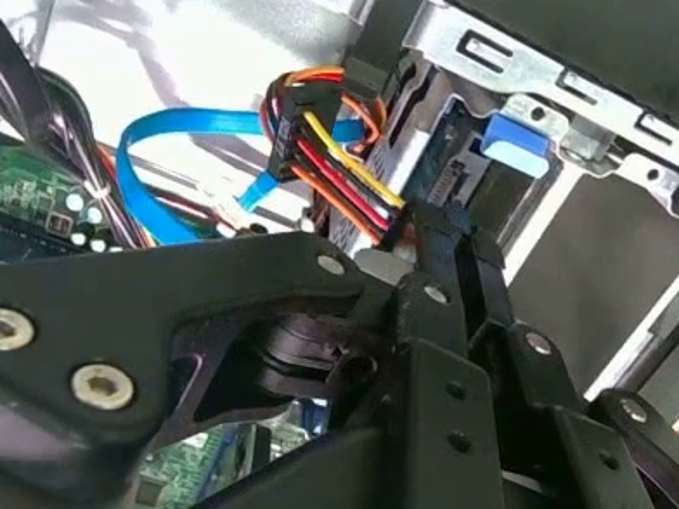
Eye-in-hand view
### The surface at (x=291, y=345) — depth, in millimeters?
109 mm

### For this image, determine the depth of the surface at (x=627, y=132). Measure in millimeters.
157 mm

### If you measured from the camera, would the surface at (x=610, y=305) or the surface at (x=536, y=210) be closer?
The surface at (x=536, y=210)

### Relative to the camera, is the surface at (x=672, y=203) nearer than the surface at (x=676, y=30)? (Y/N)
N

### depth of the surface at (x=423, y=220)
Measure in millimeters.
146 mm

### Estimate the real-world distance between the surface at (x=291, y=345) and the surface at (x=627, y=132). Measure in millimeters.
99 mm

